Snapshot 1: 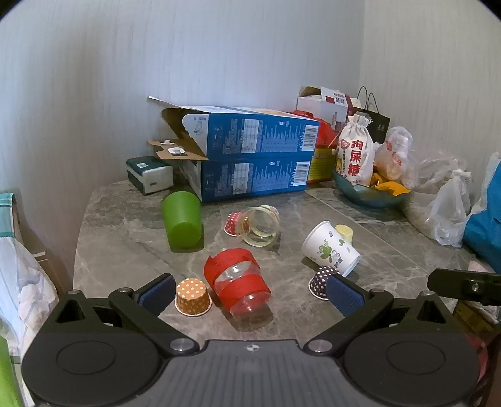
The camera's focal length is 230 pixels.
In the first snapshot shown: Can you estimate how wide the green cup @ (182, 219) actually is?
0.06 m.

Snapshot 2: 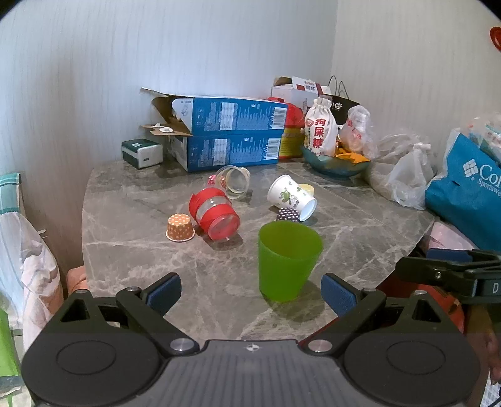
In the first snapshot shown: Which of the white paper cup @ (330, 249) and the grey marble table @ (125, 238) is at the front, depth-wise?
The white paper cup.

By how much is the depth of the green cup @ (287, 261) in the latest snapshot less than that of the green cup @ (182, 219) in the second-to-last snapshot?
0.13 m.

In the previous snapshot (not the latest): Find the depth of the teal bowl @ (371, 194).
0.54 m.

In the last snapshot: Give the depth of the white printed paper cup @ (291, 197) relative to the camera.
0.44 m.

